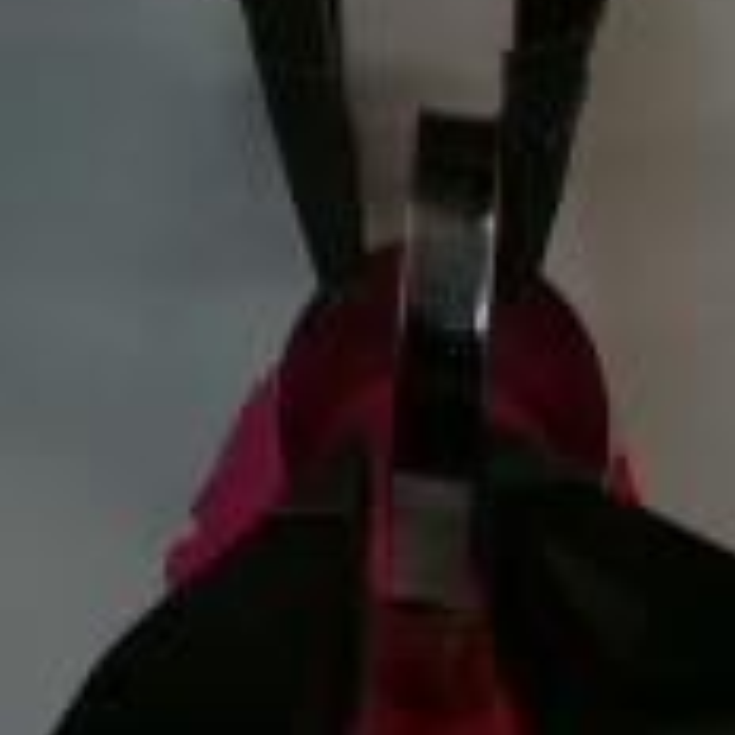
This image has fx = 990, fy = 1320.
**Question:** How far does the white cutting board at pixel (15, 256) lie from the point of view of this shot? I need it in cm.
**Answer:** 24.1 cm

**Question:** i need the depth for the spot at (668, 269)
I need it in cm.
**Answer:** 24.3 cm

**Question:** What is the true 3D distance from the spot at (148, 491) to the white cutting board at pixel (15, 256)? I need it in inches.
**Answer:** 2.4 in

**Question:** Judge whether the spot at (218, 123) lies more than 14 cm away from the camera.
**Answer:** yep

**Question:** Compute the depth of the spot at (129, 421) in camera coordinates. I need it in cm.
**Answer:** 22.3 cm

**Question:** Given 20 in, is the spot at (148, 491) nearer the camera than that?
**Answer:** yep

